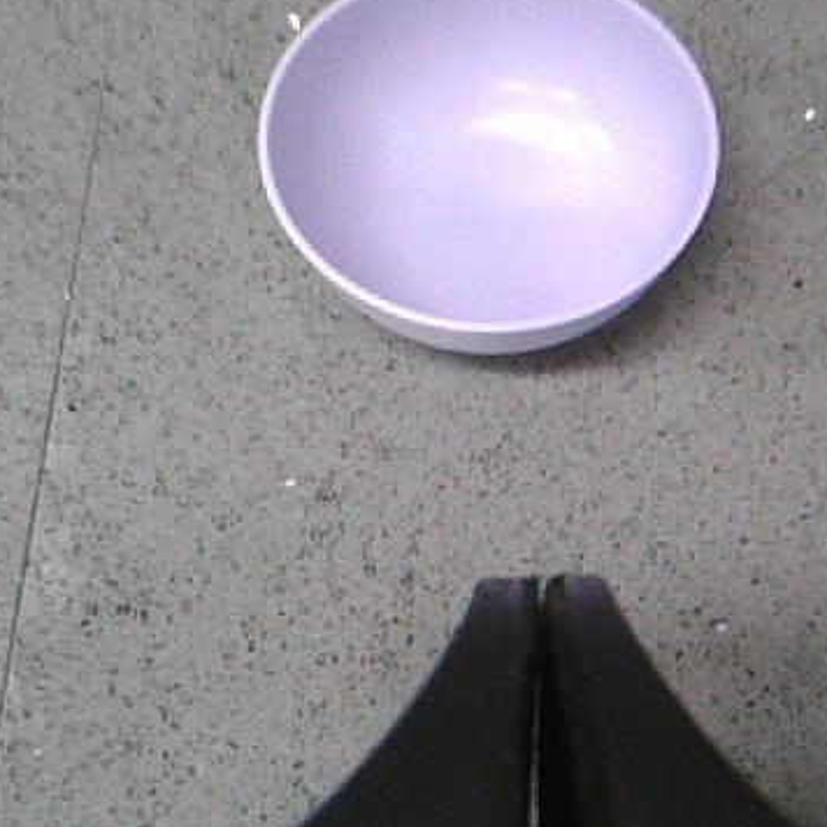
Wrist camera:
Question: How far ahead of your fingertips is the bowl at column 486, row 138, counting only the way the gripper faces? Answer in millimetres.
Answer: 289 mm or so.

Question: How much do I need to move up or down, in my own frame, to center the gripper on the bowl at column 486, row 138? Answer in millimetres.
Answer: Estimate: 5 mm up.

Question: Check whether the bowl at column 486, row 138 lies right of the TCP.
Answer: Nope

